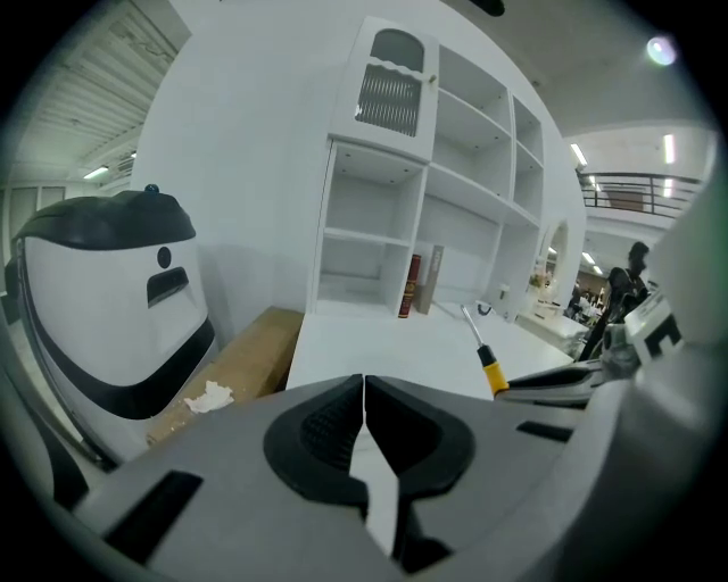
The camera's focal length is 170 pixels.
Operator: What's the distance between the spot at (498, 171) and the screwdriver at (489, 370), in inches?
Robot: 34.1 in
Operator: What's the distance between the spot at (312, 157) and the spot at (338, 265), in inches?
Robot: 18.5 in
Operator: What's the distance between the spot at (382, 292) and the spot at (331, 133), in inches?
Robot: 22.7 in
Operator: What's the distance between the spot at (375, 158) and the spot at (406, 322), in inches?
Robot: 20.9 in
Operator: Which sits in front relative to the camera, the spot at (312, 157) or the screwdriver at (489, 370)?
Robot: The screwdriver at (489, 370)
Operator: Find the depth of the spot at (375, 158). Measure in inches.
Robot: 17.1 in
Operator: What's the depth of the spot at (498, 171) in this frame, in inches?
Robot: 21.5 in
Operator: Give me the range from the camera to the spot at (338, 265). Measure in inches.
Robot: 28.5 in
